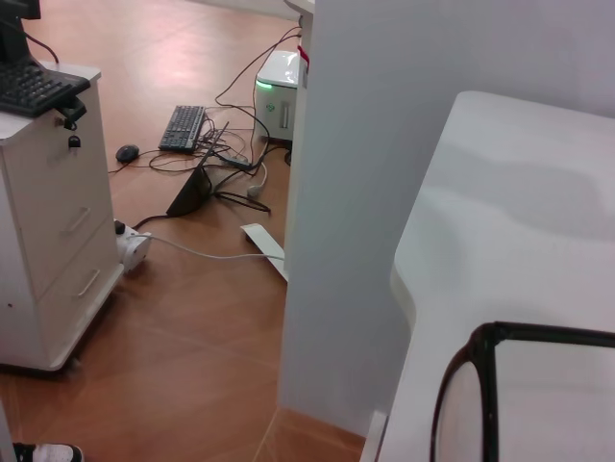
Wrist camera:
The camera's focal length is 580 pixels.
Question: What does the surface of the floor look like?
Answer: It is shiny reddish-brown with thin, straight lines like tile joints.

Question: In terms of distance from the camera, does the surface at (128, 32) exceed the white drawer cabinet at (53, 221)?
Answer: Yep

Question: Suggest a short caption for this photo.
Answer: Keyboard and tangled cables on an office floor

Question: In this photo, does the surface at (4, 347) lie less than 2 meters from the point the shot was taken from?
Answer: Yep

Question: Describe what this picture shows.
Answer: A white drawer cabinet with a keyboard on top stands on a shiny reddish-brown floor near a grey panel and a white surface, with another keyboard, a mouse, tangled cables and a white device on the floor behind.

